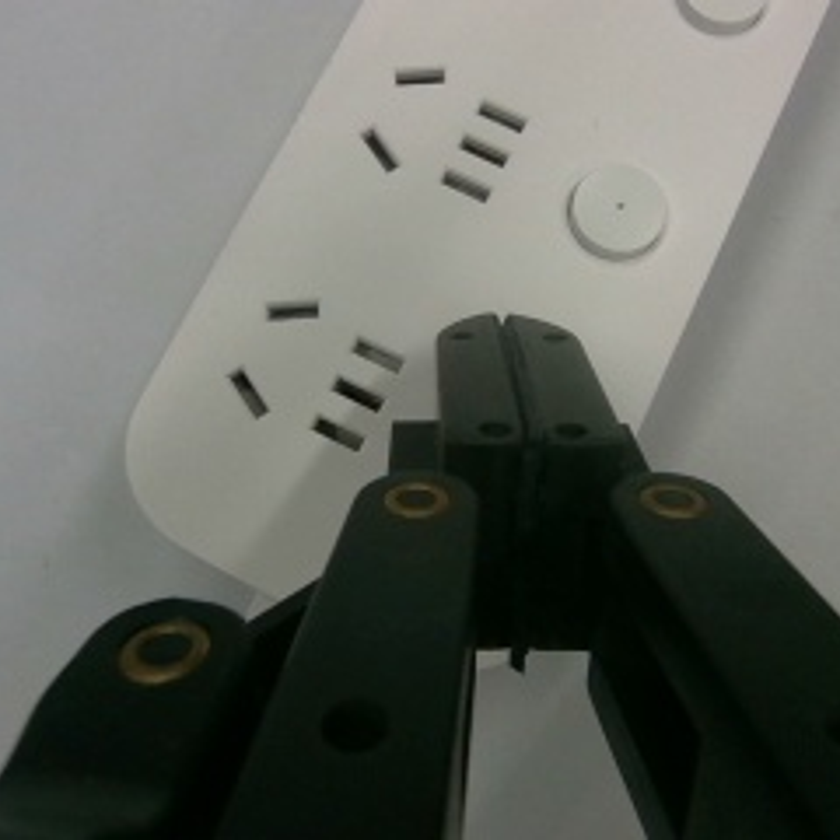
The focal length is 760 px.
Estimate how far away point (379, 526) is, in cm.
7.0
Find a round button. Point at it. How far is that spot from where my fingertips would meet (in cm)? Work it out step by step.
Where the fingertips would meet: pixel (481, 387), depth ≈ 10.8 cm
Round button: pixel (617, 208), depth ≈ 11.6 cm
Forward = object depth - fingertip depth = 11.6 - 10.8 = 0.8 cm
Right of the fingertips ≈ 2.1 cm
Down from the fingertips ≈ -2.8 cm
Total distance = √(forward² + right² + down²) = √(0.8² + 2.1² + (-2.8)²) = 3.6 cm
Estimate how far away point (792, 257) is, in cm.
14.8
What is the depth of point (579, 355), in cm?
9.7
